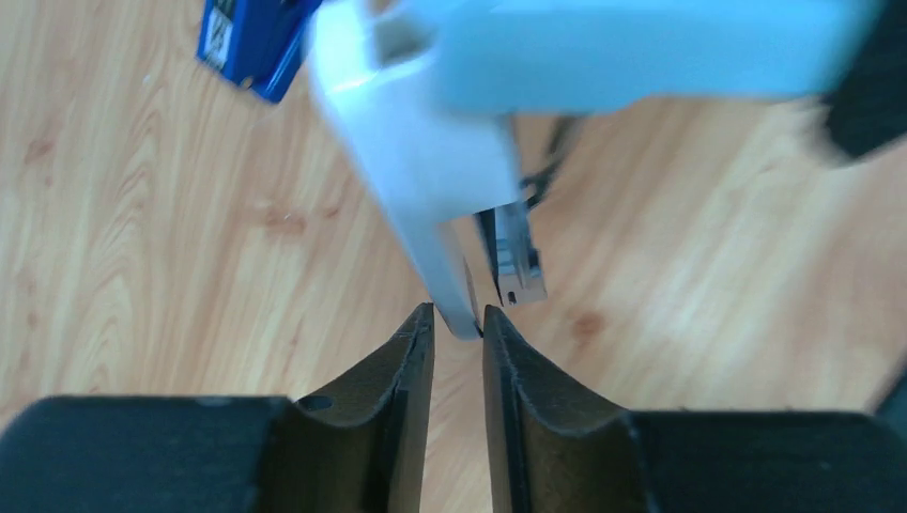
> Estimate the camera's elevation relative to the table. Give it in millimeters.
217
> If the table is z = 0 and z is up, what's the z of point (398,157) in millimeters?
140
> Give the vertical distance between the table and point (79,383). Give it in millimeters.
0
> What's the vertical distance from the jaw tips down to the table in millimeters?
77
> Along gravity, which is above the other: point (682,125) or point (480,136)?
point (480,136)
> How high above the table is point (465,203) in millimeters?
130
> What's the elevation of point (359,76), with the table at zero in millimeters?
148
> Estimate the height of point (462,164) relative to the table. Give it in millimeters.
135
